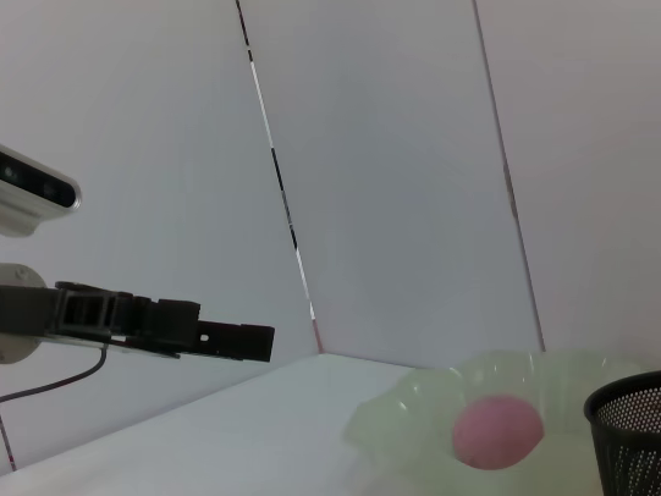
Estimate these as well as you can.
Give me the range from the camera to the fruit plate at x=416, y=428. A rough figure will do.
0.58 metres.
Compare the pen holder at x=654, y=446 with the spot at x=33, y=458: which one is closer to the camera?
The pen holder at x=654, y=446.
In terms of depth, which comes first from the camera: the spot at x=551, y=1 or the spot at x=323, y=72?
The spot at x=551, y=1.
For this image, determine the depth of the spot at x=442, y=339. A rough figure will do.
0.78 metres.
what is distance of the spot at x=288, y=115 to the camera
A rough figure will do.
0.92 metres.
